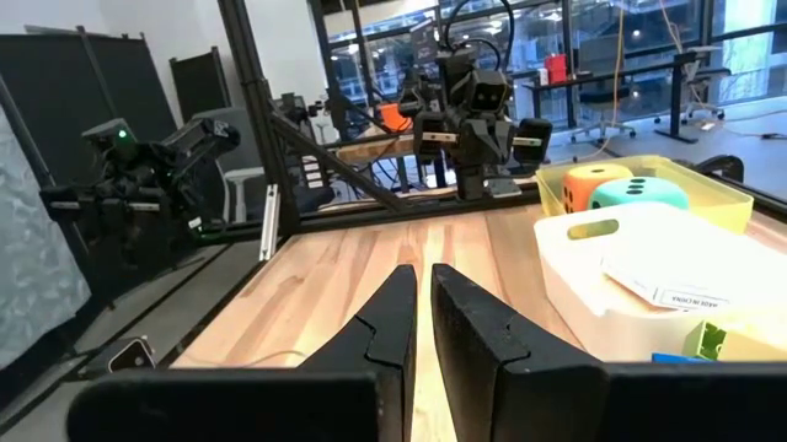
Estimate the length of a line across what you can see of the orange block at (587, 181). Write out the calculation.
True size ≈ 8.3 cm
Opposite edges: (563, 199), (613, 164)
Apparent size = √((613 − 563)² + (199 − 164)²) = 61 px
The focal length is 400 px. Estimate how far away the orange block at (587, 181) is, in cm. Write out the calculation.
Depth = focal length × true size / apparent size = 400 × 8.3 / 61 = 54.4 cm
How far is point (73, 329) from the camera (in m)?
2.336
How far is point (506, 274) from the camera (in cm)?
49.6
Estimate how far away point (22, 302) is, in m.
2.045
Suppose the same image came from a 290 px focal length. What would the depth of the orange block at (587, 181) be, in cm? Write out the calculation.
Depth = focal length × true size / apparent size = 290 × 8.3 / 61 = 39.5 cm
